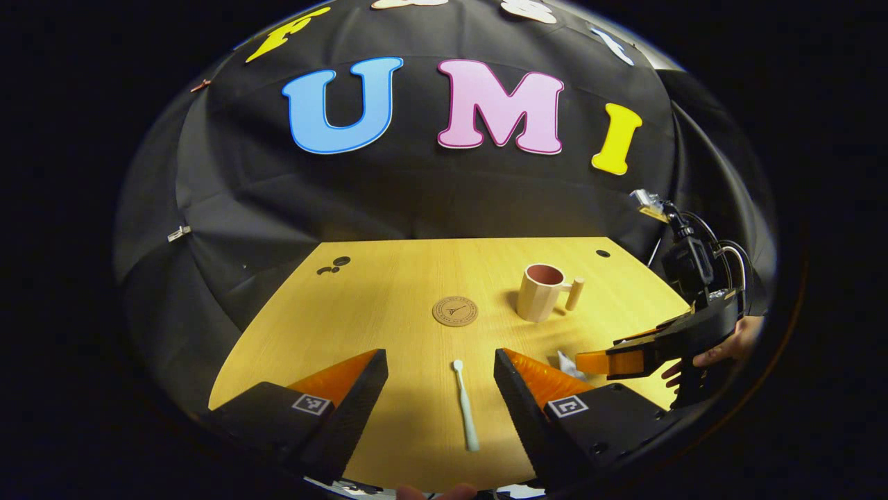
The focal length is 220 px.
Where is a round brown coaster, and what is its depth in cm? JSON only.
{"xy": [454, 311], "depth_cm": 42.2}
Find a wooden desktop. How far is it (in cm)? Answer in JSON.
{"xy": [388, 305], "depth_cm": 44.0}
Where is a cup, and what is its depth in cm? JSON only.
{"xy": [541, 292], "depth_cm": 34.6}
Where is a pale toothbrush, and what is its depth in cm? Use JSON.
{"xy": [465, 403], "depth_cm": 23.6}
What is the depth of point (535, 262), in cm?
59.6
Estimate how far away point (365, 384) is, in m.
0.095
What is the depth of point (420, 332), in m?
0.374
